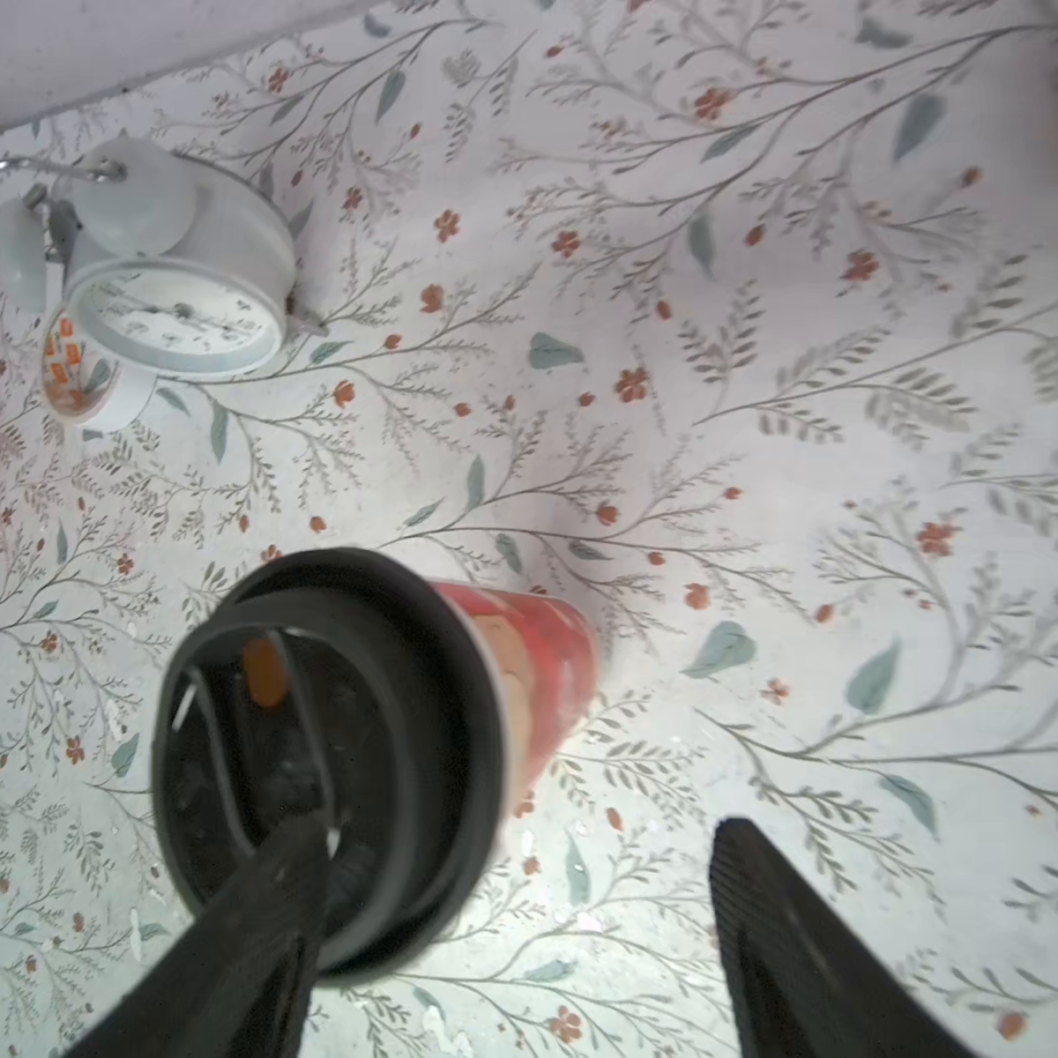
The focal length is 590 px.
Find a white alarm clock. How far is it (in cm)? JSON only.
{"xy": [151, 255], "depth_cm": 26.5}
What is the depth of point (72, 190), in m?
0.274
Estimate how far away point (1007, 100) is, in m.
0.248
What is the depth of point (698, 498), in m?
0.280
